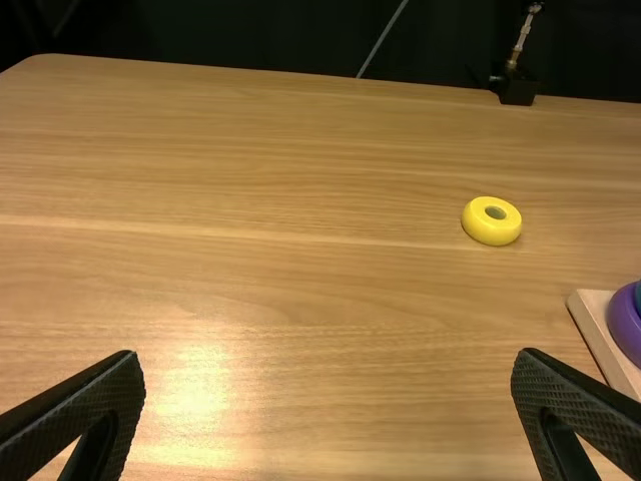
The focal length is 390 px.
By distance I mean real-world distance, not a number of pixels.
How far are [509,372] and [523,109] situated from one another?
0.435 meters

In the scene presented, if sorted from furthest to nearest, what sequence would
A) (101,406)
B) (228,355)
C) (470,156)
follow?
(470,156)
(228,355)
(101,406)

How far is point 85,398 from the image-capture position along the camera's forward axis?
6.6 centimetres

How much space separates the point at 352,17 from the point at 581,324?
51.7 cm

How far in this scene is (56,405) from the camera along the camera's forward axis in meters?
0.063

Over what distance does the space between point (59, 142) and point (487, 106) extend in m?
0.520

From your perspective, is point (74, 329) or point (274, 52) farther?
point (274, 52)

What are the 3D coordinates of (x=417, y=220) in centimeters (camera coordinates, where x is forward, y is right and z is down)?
(34.1, 8.1, -1.5)

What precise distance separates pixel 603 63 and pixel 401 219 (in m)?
0.578

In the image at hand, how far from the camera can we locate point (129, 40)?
1.949 feet

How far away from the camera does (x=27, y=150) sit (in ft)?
1.223

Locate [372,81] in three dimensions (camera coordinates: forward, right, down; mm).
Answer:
(568, 70, -228)

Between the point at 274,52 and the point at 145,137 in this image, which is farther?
the point at 274,52

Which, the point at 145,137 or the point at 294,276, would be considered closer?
the point at 294,276

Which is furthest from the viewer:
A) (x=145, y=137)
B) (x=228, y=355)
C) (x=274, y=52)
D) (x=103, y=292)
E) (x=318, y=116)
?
(x=274, y=52)

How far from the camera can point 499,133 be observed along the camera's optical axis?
480 mm

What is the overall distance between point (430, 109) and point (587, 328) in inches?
13.65

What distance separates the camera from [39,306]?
246 mm

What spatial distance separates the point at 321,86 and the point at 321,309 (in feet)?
1.250

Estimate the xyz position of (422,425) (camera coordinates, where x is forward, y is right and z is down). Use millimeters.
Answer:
(210, 53, 101)

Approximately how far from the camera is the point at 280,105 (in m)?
0.487

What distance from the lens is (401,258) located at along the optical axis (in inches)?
12.00

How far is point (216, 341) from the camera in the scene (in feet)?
0.780
